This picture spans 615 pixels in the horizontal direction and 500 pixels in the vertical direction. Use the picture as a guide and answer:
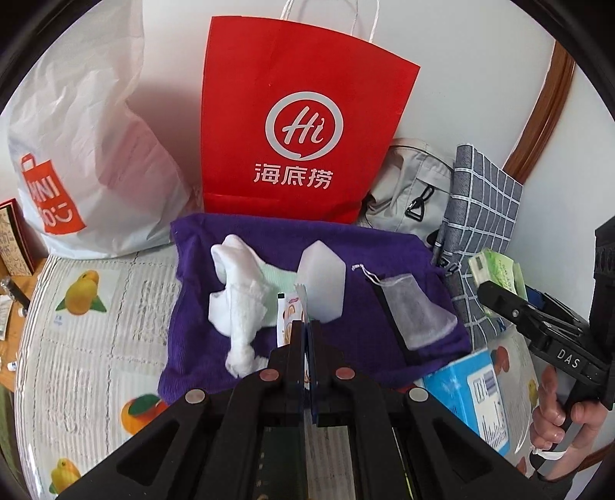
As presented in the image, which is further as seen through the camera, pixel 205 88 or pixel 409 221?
pixel 409 221

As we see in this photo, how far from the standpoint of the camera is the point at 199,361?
0.178m

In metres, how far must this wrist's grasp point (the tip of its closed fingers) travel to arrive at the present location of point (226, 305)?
0.101

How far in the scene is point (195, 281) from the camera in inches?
8.54

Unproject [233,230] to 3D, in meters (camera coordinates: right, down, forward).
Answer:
(-0.087, -0.046, 0.280)

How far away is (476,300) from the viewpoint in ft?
1.087

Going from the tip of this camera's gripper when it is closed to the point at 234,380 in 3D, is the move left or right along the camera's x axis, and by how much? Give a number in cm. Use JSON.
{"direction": "left", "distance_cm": 6.0}

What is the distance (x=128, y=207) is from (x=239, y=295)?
0.150 metres

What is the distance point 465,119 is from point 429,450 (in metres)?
0.561

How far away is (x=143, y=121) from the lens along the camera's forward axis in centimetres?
16.9

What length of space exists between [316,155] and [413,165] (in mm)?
159

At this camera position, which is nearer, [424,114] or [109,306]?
[109,306]

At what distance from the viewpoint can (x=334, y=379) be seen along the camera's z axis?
74mm

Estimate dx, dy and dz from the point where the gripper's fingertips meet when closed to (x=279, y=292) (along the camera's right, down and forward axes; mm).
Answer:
(-26, -9, 117)

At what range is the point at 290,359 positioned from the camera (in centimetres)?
8.8

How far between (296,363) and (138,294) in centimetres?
23.5

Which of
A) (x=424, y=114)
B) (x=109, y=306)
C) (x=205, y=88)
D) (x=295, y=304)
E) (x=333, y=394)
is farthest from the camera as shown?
(x=424, y=114)

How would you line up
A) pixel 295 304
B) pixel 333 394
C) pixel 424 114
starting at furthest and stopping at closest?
1. pixel 424 114
2. pixel 295 304
3. pixel 333 394

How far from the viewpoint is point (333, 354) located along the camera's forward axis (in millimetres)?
90

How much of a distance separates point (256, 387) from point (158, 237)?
0.829 feet

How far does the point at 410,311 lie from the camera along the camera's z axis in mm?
286

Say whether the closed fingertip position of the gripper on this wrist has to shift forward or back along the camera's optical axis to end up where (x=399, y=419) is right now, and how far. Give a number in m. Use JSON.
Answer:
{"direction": "back", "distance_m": 0.069}

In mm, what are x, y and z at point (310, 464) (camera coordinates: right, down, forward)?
(6, 185, 166)

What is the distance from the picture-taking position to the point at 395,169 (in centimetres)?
32.5

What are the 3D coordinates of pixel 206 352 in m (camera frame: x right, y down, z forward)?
(-0.087, 0.076, 0.190)

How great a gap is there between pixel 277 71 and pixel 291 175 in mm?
131

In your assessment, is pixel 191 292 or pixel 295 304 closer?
pixel 295 304
